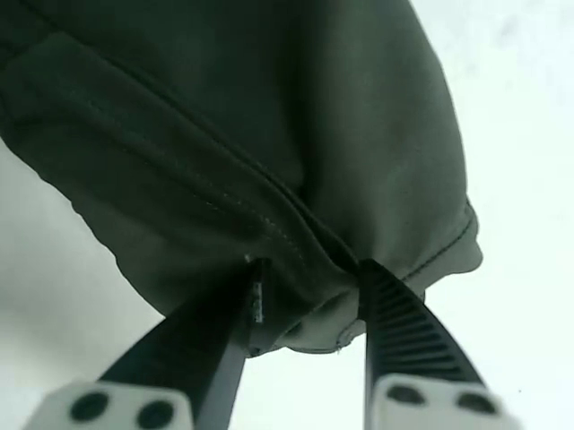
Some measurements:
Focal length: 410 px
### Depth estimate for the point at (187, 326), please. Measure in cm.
Maybe 9.7 centimeters.

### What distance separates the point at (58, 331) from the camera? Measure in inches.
7.1 inches, roughly.

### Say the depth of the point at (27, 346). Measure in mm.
The point at (27, 346) sits about 184 millimeters away.

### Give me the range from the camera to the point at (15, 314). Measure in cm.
Maybe 17.7 centimeters.

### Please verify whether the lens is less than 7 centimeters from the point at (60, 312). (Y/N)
N

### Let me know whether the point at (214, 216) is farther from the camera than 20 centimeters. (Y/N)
N

